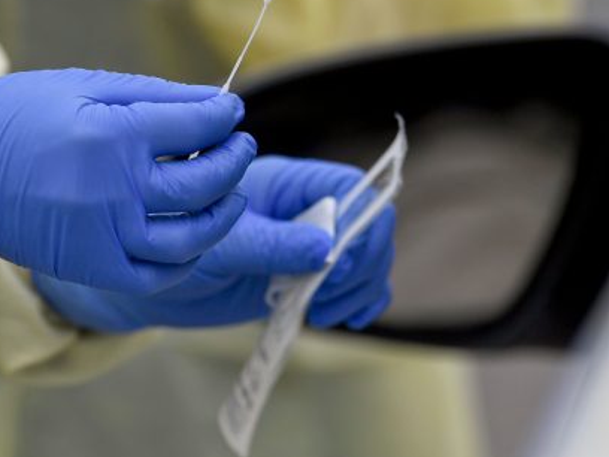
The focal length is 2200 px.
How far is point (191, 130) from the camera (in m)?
0.78
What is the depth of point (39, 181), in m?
0.76
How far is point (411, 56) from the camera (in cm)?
126.8
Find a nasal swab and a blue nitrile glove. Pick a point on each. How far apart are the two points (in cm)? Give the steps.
Nasal swab: pixel (247, 44), depth ≈ 82.8 cm
Blue nitrile glove: pixel (255, 262), depth ≈ 86.6 cm
Gap across the image ≈ 8.4 cm
Depth gap = 86.6 - 82.8 = 3.8 cm
Straight-line distance = √(gap across the image² + depth gap²) = √(8.4² + 3.8²) = 9.2 cm
